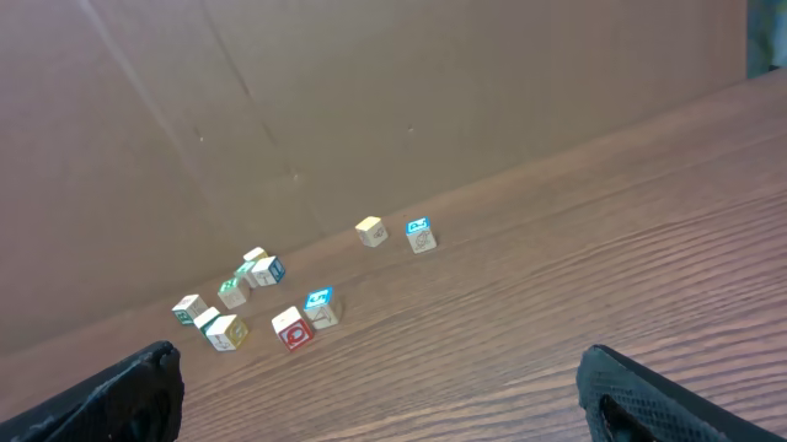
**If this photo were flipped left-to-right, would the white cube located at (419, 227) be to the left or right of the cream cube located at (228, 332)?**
left

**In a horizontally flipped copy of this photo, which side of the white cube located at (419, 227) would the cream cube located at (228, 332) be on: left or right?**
right

